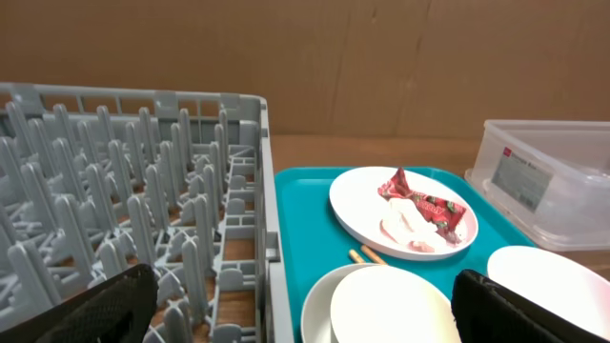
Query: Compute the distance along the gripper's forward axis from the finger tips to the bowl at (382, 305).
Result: 6.1 cm.
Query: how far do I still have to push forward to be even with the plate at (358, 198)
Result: 29.0 cm.
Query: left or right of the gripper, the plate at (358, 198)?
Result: Right.
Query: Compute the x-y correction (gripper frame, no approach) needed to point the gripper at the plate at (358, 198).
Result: 7.1 cm right; 14.4 cm down.
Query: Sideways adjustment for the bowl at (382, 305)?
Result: 4.7 cm right.
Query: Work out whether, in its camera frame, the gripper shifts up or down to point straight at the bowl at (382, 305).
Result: Down.
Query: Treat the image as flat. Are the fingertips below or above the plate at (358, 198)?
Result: Below.
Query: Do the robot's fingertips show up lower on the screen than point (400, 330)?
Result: No.
